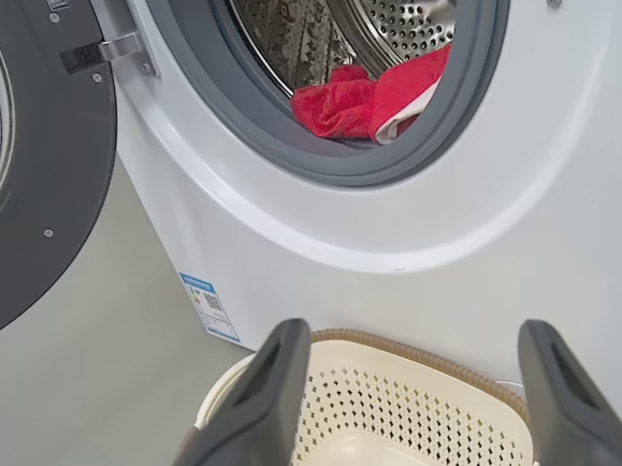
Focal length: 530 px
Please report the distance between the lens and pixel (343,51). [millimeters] Around 642 mm.
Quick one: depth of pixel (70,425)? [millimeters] Around 725 mm.
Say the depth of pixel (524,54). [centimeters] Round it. Around 30 cm.
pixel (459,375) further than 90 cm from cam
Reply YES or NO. NO.
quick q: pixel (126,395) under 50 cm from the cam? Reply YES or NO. NO.
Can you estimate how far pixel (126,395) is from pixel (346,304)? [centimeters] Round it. Around 38 cm.
